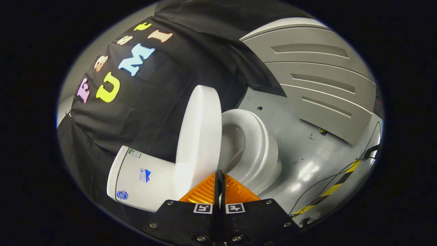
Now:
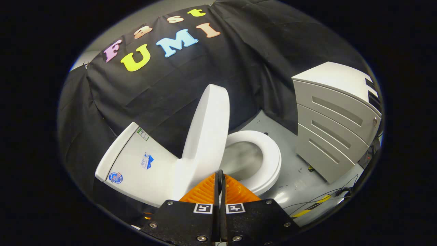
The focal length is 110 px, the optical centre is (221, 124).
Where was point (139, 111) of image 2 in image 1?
[133, 134]
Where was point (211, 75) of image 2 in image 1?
[182, 74]
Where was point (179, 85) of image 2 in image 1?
[157, 95]
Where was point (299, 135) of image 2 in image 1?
[290, 97]
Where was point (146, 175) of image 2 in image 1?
[148, 187]
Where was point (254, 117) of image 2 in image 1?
[243, 96]
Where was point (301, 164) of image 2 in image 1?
[310, 129]
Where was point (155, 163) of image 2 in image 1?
[153, 175]
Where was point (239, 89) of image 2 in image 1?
[215, 75]
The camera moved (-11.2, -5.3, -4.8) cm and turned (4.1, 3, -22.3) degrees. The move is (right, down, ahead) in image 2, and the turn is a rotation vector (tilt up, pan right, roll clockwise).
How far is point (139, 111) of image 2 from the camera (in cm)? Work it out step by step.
In image 1: (133, 134)
Lens distortion: too large to triangulate
Depth ≈ 91.0 cm
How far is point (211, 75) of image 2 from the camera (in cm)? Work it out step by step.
In image 1: (182, 74)
Lens distortion: too large to triangulate
Depth ≈ 102.9 cm
